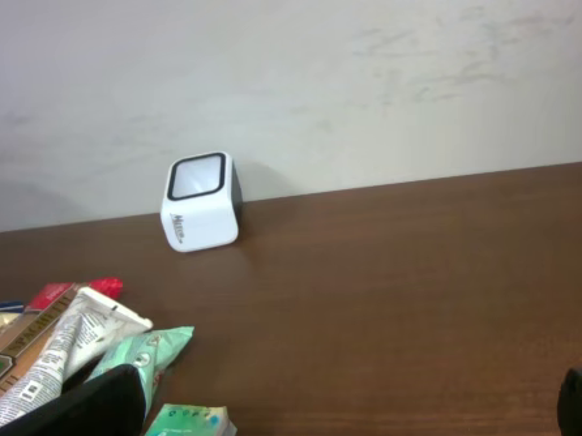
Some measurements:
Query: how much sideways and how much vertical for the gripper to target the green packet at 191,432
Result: Shift 3.9 inches to the left and 6.0 inches down.
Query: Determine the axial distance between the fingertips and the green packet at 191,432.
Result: I'd say 4.6 inches.
